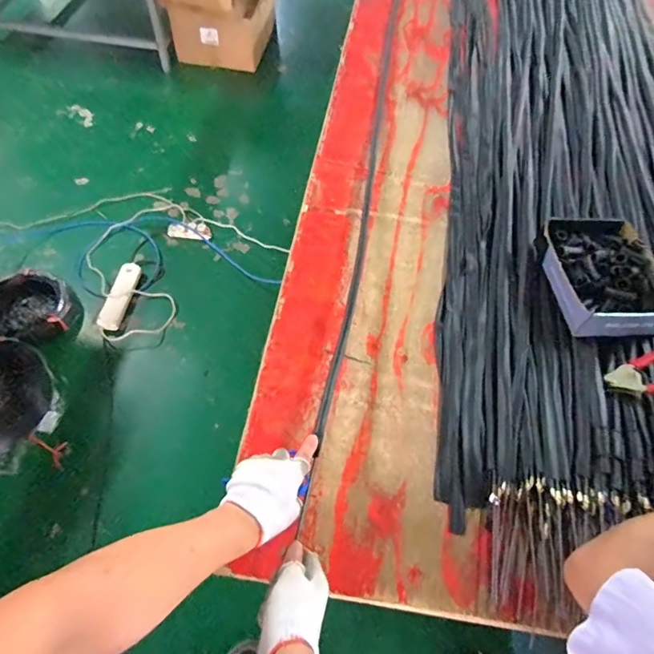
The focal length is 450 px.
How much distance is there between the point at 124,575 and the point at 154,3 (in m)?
2.727

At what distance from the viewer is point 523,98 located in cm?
130.7

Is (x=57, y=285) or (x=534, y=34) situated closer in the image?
(x=534, y=34)

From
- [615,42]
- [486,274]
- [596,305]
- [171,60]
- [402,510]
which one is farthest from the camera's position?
[171,60]

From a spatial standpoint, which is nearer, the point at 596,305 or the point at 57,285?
the point at 596,305

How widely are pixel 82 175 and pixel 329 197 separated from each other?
61.98 inches

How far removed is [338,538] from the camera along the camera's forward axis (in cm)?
66.1

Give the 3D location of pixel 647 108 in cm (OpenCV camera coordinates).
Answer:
(93.8, -64.0, 130.4)

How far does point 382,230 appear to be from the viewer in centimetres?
100.7

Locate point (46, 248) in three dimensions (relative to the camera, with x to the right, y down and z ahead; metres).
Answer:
(-1.177, -0.331, 1.865)

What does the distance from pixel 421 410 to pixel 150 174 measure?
73.20 inches

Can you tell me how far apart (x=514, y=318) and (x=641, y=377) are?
0.232m

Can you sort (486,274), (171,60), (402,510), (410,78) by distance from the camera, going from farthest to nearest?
(171,60), (410,78), (486,274), (402,510)

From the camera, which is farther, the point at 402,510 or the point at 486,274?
the point at 486,274

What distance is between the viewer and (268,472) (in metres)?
0.583

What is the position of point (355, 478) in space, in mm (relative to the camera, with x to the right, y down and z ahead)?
(46, 246, 721)

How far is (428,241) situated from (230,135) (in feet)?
5.749

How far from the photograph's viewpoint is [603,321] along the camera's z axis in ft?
2.659

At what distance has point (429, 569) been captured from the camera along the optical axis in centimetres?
66.3

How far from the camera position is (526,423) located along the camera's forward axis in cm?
75.1

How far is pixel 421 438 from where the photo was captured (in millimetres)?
749

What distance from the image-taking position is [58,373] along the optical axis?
1.528m

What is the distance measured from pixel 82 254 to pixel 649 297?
6.271ft
